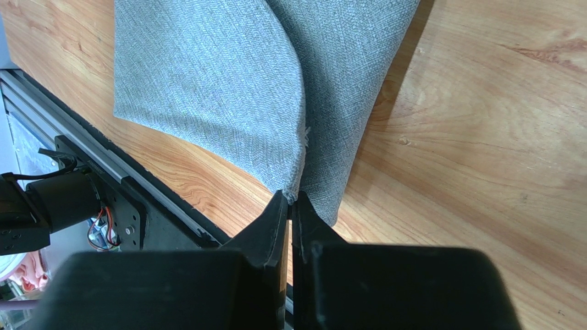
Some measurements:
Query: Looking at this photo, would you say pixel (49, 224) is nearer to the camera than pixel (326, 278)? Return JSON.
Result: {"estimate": false}
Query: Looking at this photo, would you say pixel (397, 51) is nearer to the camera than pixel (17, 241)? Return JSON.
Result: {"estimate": true}
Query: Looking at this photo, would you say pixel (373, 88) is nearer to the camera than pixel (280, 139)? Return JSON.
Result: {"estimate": true}
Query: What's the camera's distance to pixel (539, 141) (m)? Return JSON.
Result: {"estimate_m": 0.122}
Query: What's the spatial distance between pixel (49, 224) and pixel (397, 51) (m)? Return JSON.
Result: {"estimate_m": 0.379}
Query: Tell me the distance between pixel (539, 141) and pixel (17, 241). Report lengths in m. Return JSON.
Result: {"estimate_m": 0.416}
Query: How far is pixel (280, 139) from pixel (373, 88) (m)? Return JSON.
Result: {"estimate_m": 0.062}
